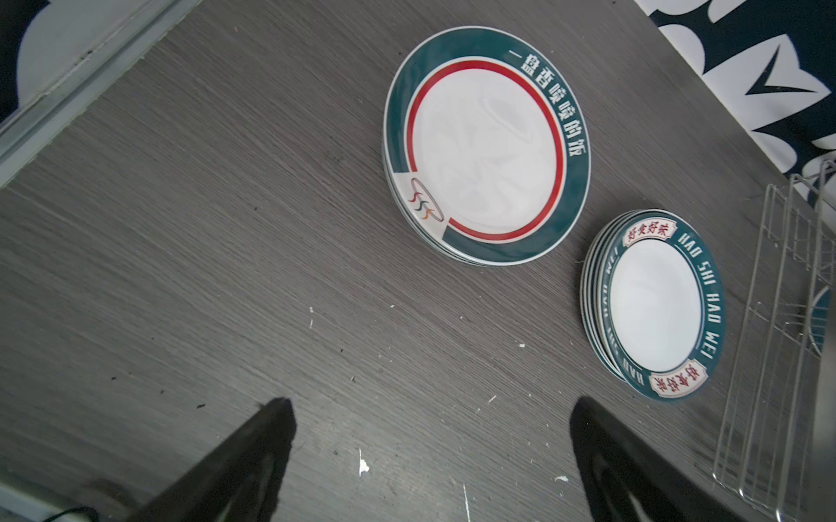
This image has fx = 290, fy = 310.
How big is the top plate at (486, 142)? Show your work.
Real span ≈ 19.9 cm
Edges: (487, 28), (487, 264)
Span in pixels = 264 - 28 = 236 px
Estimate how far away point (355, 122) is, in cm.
27.2
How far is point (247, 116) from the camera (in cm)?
24.7
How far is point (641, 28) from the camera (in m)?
0.394
